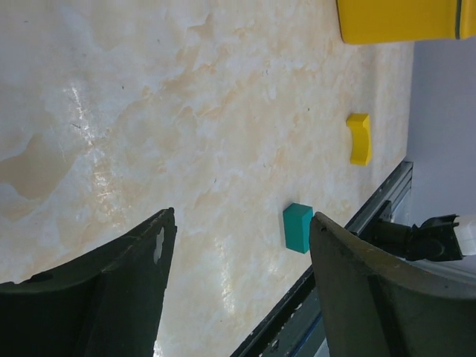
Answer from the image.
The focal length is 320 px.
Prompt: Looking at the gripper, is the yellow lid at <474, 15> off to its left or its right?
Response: Right, judging by the image.

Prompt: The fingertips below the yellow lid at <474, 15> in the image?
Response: Yes.

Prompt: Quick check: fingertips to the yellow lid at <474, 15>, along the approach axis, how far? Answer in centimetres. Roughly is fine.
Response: Approx. 25 centimetres.

